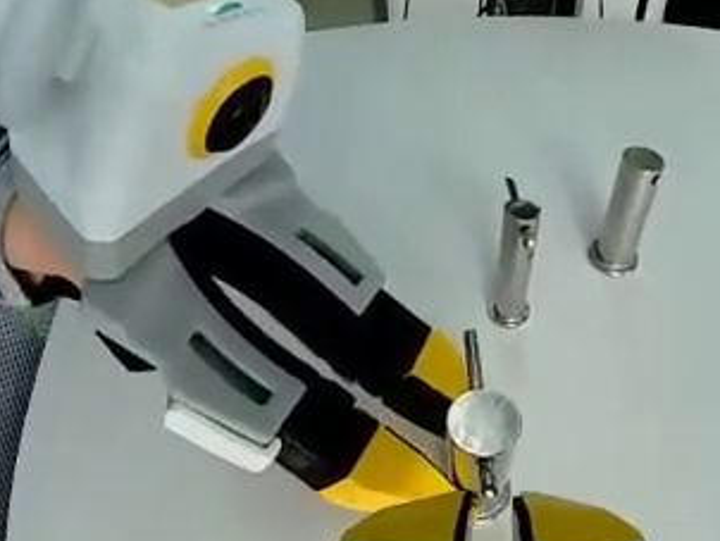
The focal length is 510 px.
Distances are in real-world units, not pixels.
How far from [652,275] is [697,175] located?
10.8 cm

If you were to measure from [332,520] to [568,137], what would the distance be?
27.6 centimetres

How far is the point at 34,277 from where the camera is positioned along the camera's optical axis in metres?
0.154

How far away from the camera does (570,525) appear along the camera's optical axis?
9.0cm

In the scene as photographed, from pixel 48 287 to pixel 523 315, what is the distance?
19.5cm

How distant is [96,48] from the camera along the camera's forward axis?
0.087 m

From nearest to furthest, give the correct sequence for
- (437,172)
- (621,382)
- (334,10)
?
(621,382) < (437,172) < (334,10)

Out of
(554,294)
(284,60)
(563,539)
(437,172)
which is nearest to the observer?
(563,539)

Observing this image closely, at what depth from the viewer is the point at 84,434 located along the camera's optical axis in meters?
0.207

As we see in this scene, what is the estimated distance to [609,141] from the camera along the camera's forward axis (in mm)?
305

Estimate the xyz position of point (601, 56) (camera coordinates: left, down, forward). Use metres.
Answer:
(-0.217, -0.204, 0.401)

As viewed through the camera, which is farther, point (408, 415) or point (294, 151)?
point (294, 151)

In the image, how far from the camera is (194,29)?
8.6 cm

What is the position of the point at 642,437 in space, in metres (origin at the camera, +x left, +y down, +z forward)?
(-0.110, 0.068, 0.171)

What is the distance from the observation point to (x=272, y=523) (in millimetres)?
173

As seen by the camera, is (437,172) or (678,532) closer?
(678,532)

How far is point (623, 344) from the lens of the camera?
0.201 metres

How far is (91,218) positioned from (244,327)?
0.181ft

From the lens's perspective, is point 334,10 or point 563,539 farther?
point 334,10

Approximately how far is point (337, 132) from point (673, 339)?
25.0cm

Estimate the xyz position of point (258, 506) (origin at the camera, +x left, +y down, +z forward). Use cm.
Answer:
(4.2, 8.9, 17.8)

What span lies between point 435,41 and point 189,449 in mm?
403

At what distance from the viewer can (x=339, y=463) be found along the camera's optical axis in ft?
0.422
